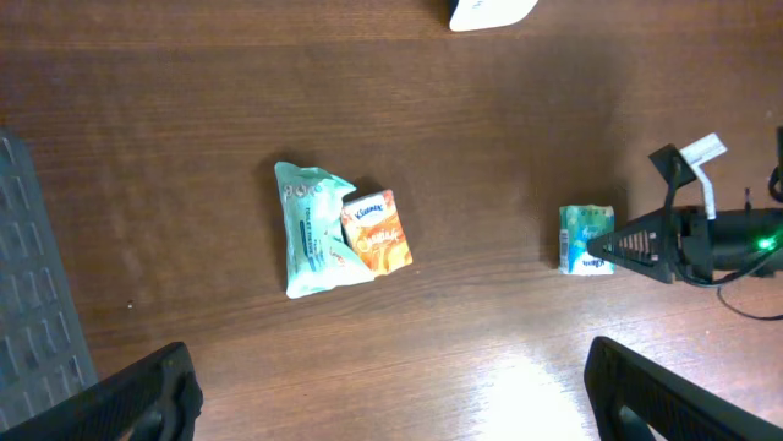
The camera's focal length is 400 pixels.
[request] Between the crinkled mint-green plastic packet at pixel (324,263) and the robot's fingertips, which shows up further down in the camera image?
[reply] the robot's fingertips
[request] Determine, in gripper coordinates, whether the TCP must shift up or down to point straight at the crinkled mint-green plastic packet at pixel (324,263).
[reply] down
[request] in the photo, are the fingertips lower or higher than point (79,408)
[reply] higher
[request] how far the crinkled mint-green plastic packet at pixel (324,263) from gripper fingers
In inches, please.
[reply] 10.5
